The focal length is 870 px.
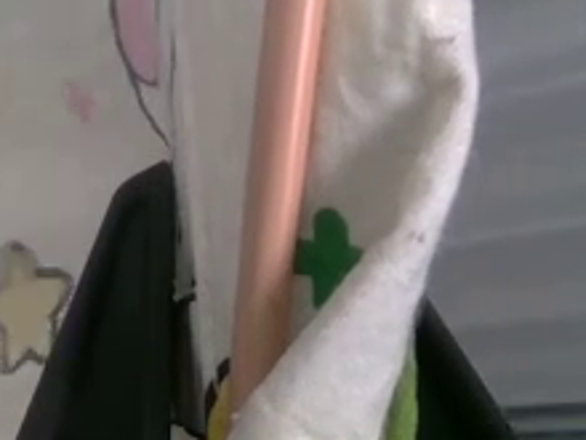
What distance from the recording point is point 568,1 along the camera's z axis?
1.040 metres

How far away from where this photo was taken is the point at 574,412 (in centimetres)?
139.5

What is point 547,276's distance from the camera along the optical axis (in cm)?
136.0

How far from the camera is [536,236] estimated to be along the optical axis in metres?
1.308

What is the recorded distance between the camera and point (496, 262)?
136.2 cm
